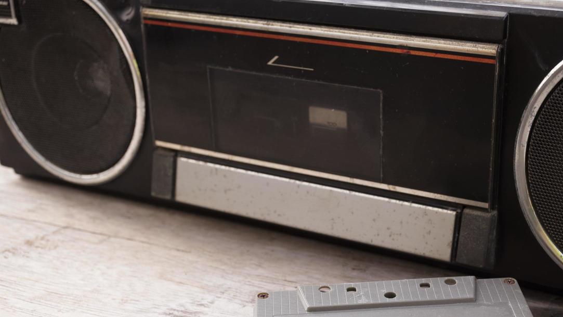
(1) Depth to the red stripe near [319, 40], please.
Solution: 46.9cm
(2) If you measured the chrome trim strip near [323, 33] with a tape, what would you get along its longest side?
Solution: 14.2cm
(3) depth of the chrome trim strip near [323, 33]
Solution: 46.6cm
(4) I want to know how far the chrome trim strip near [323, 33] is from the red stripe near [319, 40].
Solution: 0.4cm
